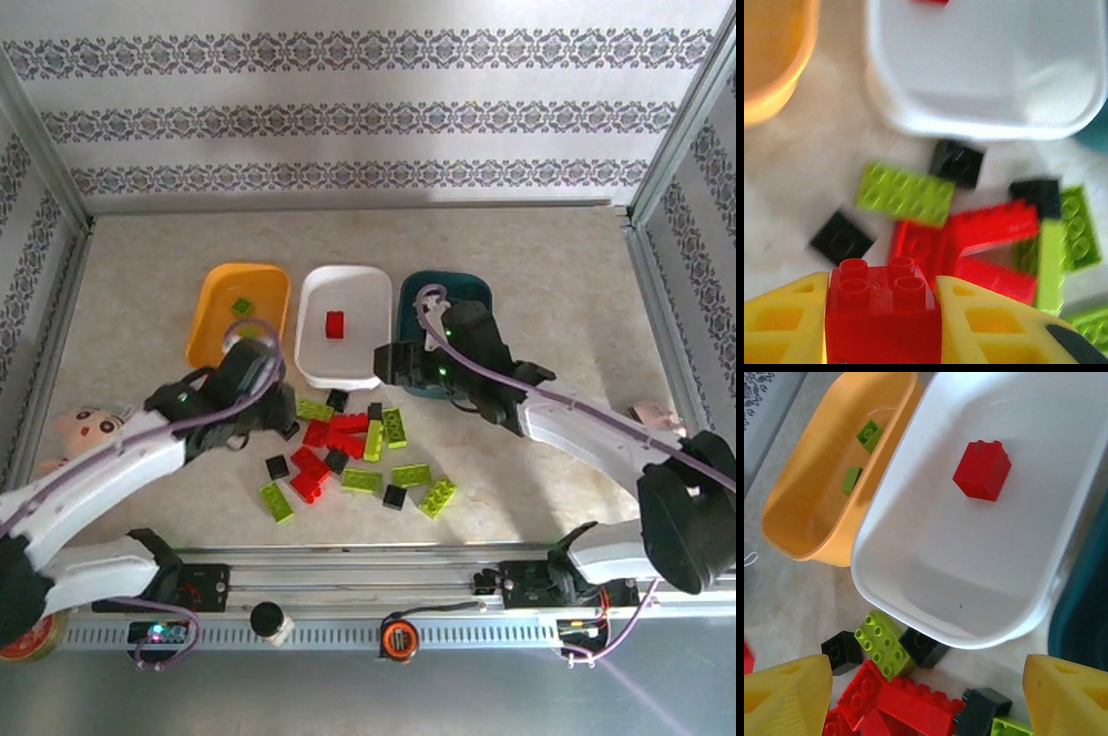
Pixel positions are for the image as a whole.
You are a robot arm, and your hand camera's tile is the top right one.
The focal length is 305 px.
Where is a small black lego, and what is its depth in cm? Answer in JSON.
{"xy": [841, 236], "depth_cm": 18.9}
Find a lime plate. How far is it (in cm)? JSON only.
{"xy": [905, 195], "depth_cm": 20.3}
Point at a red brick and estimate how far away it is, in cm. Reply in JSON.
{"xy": [882, 301], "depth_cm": 8.2}
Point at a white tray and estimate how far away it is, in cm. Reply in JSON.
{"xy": [990, 77], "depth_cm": 25.1}
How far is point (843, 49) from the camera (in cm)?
22.5
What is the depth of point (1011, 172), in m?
0.248
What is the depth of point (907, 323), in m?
0.076
